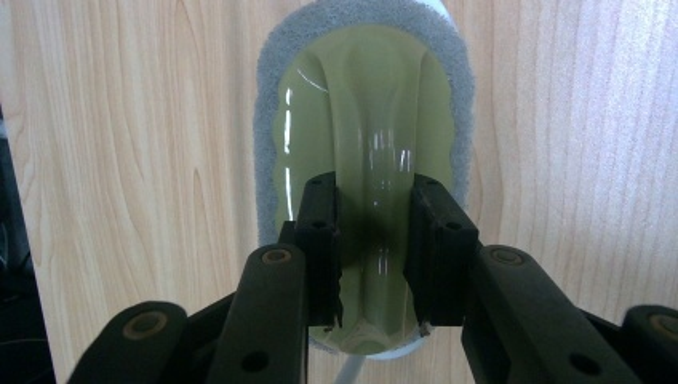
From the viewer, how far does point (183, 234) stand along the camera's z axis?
0.230 meters

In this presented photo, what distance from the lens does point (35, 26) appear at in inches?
9.30

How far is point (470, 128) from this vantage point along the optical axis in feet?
0.503

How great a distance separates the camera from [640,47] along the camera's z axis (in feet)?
0.425

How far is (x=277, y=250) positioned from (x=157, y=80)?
18.5 centimetres

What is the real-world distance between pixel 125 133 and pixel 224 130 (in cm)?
8.0

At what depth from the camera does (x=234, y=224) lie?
0.699ft

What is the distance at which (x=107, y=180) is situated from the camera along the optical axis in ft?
0.800

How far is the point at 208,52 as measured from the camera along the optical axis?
194 mm

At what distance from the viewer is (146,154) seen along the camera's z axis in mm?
226

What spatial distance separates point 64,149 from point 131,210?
0.073 meters

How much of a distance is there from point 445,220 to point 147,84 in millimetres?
209

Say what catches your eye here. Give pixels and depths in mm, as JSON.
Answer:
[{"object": "olive-green scrubber", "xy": [368, 144], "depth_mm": 94}]

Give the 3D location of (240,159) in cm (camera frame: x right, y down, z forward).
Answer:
(-5.7, -1.9, 20.1)

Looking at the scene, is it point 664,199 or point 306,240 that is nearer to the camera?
point 306,240

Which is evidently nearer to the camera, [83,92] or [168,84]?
[168,84]

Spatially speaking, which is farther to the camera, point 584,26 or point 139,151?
point 139,151

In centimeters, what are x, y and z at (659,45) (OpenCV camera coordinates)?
(11.8, -5.4, 12.8)
